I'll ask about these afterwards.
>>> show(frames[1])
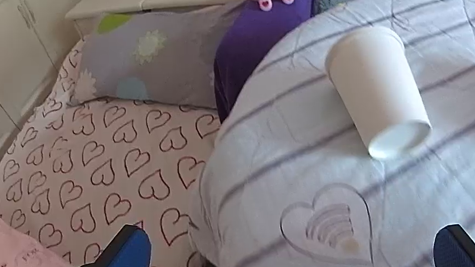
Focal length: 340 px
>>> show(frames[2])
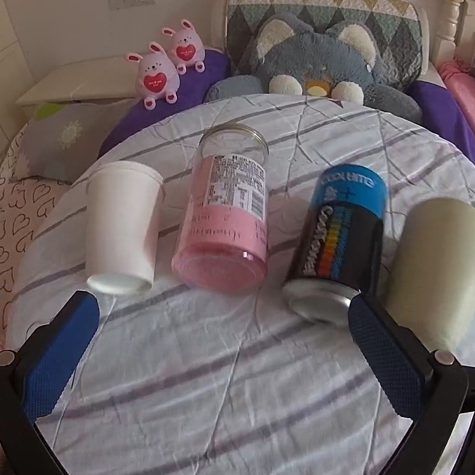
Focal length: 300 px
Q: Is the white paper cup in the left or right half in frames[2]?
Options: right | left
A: left
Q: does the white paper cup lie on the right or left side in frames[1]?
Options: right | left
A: right
